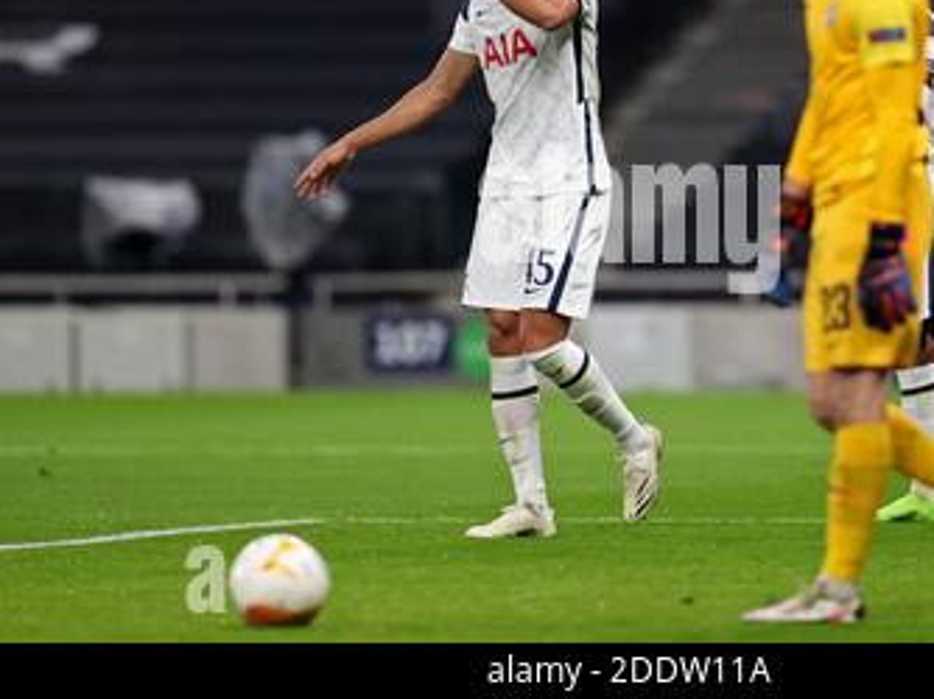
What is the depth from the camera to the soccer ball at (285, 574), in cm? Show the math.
Edge pixels: (229, 580), (331, 580)
True span parallel to the image plane ≈ 24.5 cm
Span in pixels = 331 − 229 = 102 px
Focal length ≈ 5770 px
Depth = focal length × true span / span in pixels = 5770 × 24.5 / 102 = 1385.9 cm
